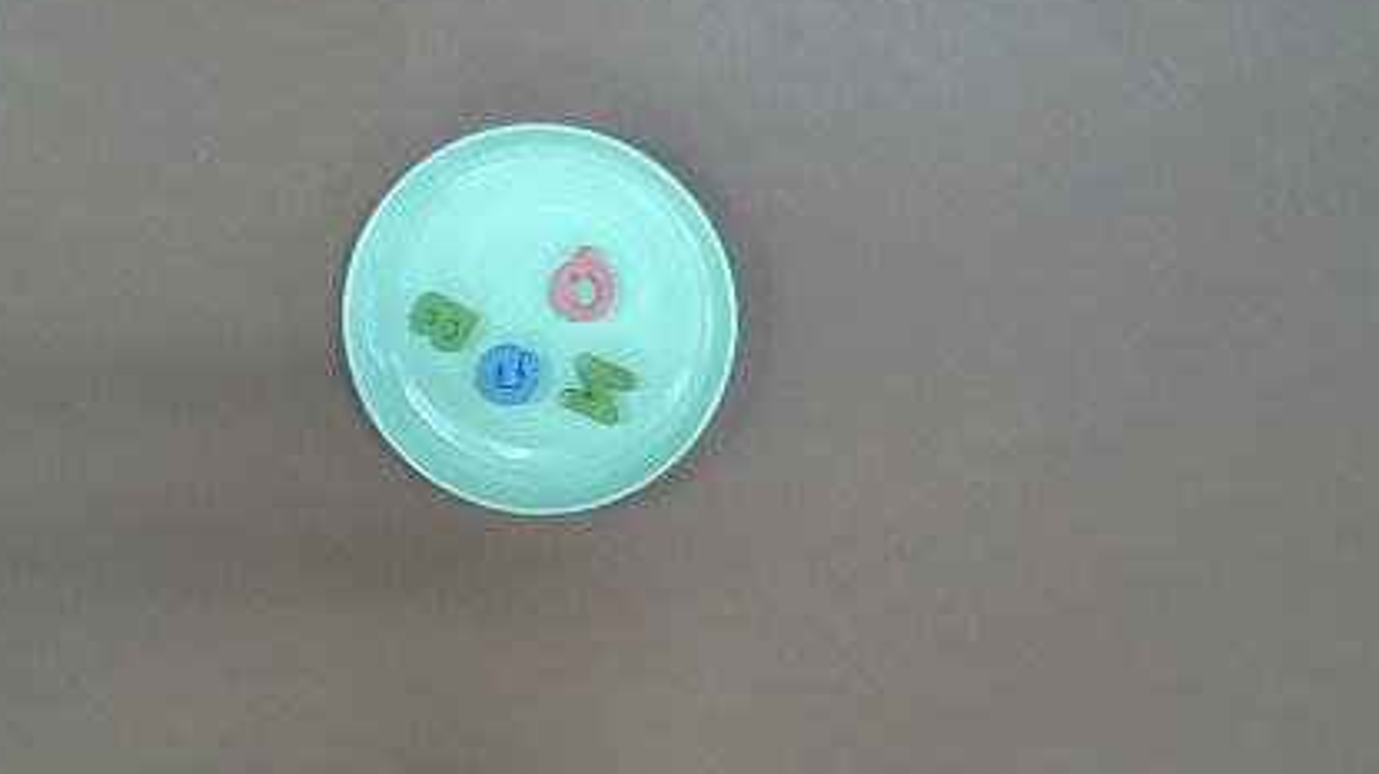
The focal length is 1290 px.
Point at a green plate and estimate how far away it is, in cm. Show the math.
Pixel: (543, 307)
Edges: (401, 180), (678, 457)
Span in the image = sqrt((678 - 401)**2 + (457 - 180)**2) = 392 px
Real span ~ 19.8 cm
Distance = focal length * real span / span in the image = 1290 * 19.8 / 392 = 65.2 cm
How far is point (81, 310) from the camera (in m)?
0.677
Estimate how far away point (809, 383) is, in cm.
67.3
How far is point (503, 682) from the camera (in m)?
0.708
